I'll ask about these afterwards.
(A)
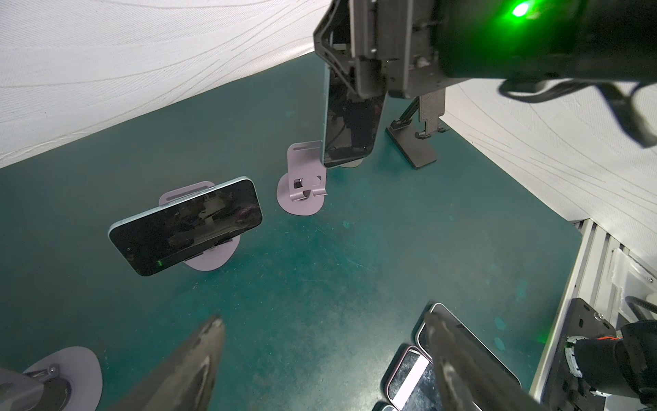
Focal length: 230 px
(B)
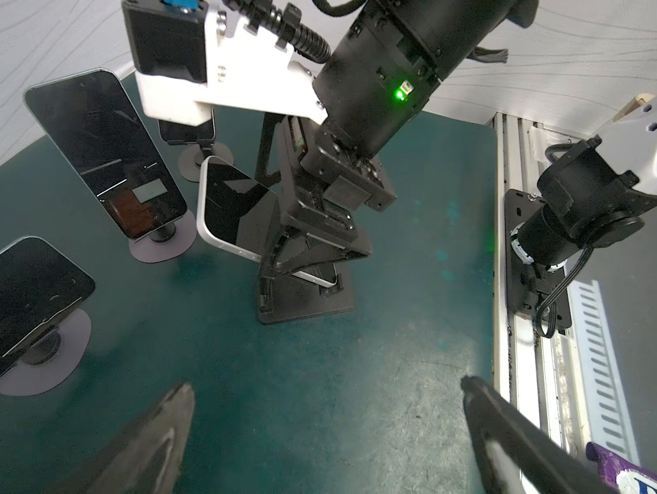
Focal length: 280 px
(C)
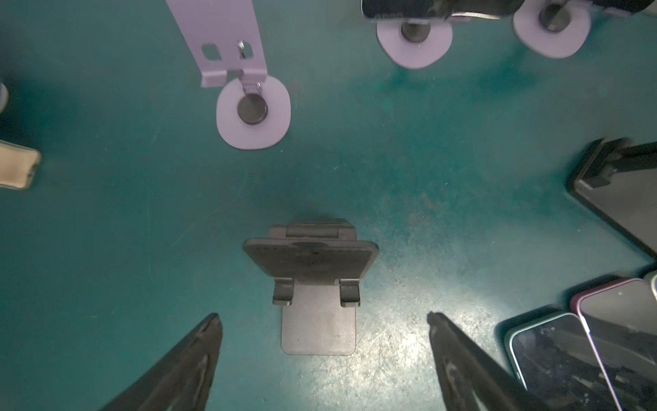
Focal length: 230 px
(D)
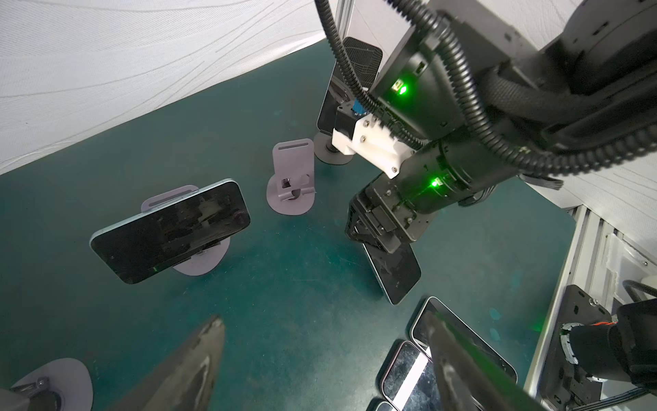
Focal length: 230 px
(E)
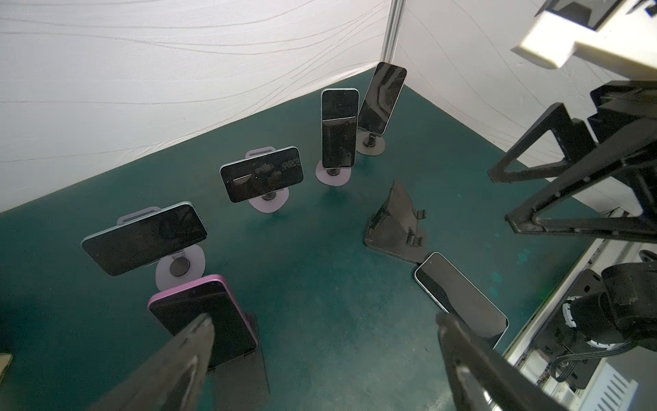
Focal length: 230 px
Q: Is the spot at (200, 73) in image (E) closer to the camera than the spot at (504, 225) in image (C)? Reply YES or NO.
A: NO
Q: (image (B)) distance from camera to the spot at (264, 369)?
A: ~29.5 cm
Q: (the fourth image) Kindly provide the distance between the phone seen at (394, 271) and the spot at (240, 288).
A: ~21.4 cm
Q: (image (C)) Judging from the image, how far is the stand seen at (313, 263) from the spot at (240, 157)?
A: ~16.5 cm
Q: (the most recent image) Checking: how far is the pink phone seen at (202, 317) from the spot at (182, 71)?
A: ~57.7 cm
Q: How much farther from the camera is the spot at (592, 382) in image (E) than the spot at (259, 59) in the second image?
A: 21.0 cm
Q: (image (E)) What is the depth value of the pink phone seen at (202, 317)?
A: ~9.0 cm
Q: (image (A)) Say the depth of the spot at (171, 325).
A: ~28.8 cm
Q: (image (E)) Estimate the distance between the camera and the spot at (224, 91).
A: ~58.8 cm
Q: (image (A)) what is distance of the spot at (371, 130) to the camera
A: ~25.1 cm
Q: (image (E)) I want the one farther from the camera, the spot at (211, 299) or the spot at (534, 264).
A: the spot at (534, 264)
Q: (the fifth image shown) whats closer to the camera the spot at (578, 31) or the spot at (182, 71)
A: the spot at (578, 31)
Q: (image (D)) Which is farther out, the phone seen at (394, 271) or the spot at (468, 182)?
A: the phone seen at (394, 271)
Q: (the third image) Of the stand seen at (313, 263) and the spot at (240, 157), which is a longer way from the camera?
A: the spot at (240, 157)
